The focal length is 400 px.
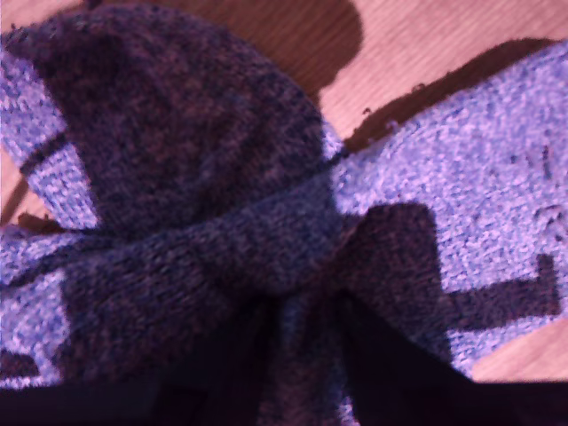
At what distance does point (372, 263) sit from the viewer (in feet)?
0.41

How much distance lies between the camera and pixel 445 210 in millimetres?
124

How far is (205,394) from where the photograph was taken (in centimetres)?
7.4

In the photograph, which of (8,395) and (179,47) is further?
(179,47)

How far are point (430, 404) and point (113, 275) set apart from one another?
9.2cm

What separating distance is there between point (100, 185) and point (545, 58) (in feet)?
0.45

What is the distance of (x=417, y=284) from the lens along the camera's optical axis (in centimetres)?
12.6

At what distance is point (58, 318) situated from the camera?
11.6 centimetres

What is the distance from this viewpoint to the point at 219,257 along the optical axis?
0.385 ft

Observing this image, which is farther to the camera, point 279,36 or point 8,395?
point 279,36

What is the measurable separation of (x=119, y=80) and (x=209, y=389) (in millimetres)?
94

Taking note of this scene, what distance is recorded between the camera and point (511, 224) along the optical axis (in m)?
0.12

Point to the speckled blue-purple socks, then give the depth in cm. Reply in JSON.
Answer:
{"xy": [222, 239], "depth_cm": 11.7}

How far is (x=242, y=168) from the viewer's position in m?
0.12

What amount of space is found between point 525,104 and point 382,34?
4.7 cm

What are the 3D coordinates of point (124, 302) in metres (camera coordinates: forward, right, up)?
(0.116, -0.048, -0.024)

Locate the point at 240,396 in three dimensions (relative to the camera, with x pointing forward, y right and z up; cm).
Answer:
(9.4, -1.2, -4.2)
